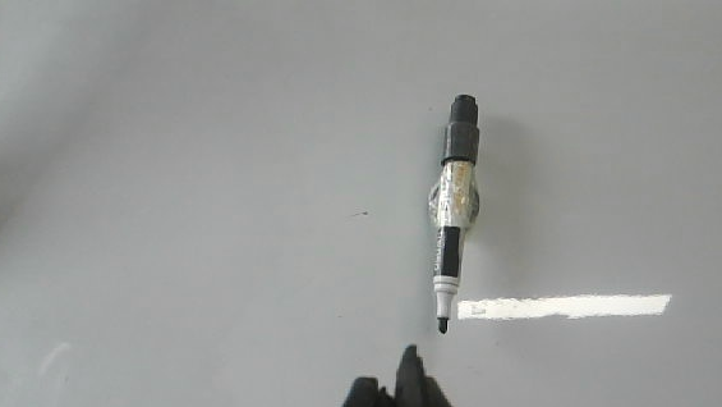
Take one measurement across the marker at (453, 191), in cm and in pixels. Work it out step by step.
Real size ≈ 11.3 cm
Edges: (452, 101), (455, 295)
Apparent size = √((455 - 452)² + (295 - 101)²) = 194 px
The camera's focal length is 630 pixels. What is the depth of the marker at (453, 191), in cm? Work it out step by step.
Depth = focal length · real size / apparent size = 630 · 11.3 / 194 = 36.7 cm
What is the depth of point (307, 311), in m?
0.36
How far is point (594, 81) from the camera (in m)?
0.38
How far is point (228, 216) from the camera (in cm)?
37.5
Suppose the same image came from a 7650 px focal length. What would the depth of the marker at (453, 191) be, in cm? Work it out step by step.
Depth = focal length · real size / apparent size = 7650 · 11.3 / 194 = 445.6 cm
